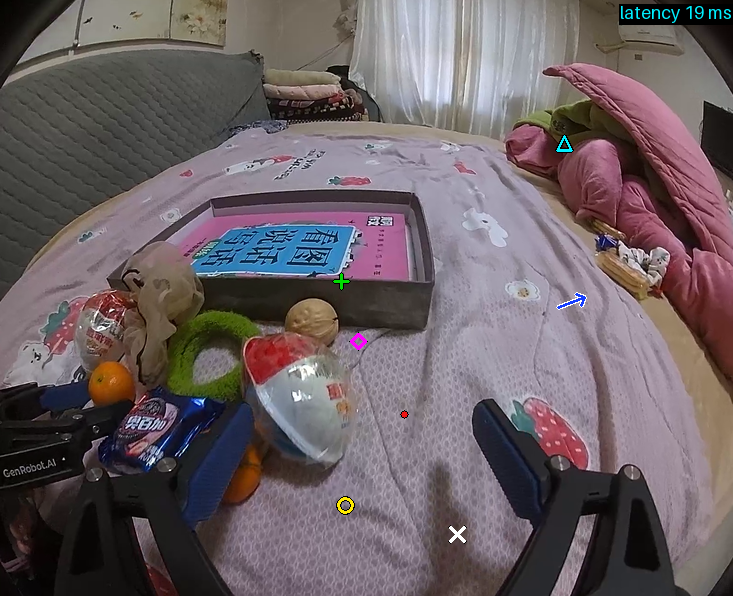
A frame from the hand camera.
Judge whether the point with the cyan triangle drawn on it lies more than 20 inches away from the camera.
Yes

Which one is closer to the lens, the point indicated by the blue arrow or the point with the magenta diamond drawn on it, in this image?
Looking at the point indicated by the blue arrow and the point with the magenta diamond drawn on it, the camera sits closer to the point with the magenta diamond drawn on it.

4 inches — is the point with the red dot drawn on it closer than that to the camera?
No

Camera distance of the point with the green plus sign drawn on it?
The depth of the point with the green plus sign drawn on it is 7.2 inches.

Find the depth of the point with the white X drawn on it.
The point with the white X drawn on it lies at roughly 3.6 inches from the camera.

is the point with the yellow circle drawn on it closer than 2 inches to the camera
No

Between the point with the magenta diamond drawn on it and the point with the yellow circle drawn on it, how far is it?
The distance separating the point with the yellow circle drawn on it and the point with the magenta diamond drawn on it is roughly 4.1 inches.

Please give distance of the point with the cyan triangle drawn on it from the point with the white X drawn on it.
A string stretched from the point with the cyan triangle drawn on it to the point with the white X drawn on it would measure 37.8 inches.

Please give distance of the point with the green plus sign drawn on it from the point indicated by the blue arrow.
Measured in 3D, the distance from the point with the green plus sign drawn on it to the point indicated by the blue arrow is 9.5 inches.

